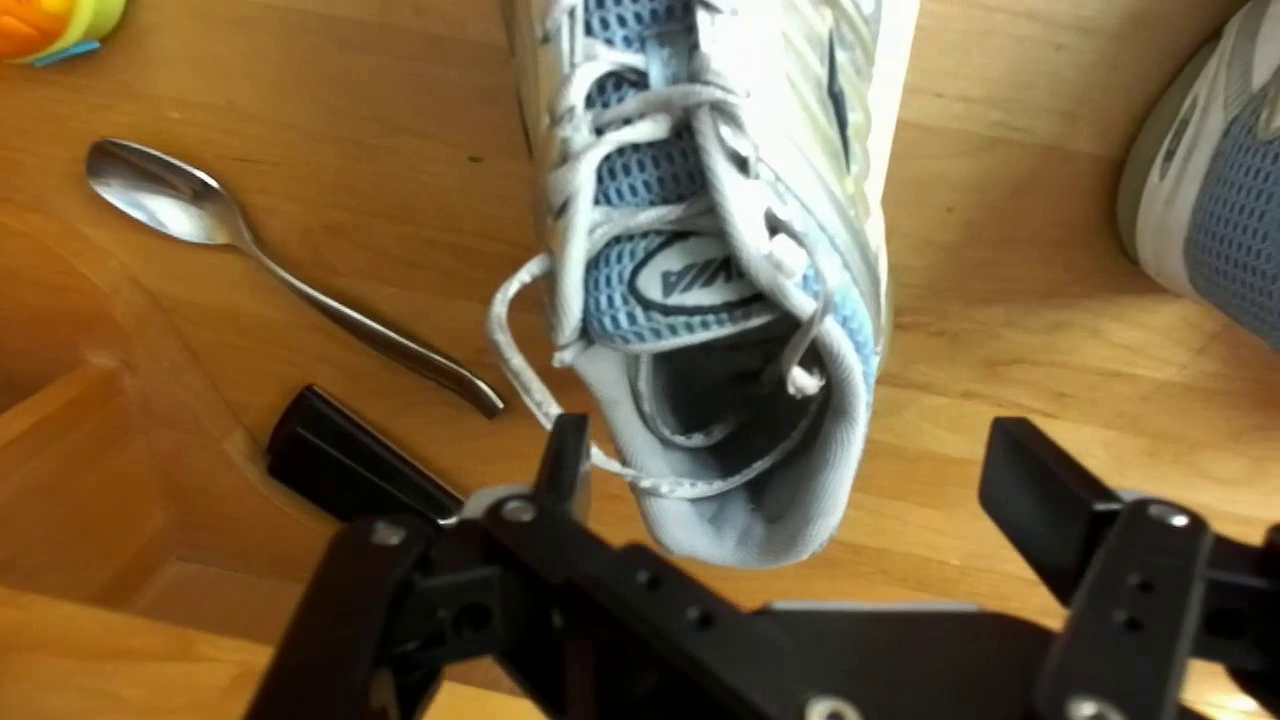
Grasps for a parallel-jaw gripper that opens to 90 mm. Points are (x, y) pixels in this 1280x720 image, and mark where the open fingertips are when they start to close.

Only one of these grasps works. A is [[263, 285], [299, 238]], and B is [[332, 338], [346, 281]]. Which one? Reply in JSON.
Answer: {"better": "A", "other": "off_balance"}

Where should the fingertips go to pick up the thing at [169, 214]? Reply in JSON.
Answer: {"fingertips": [[307, 312], [327, 266]]}

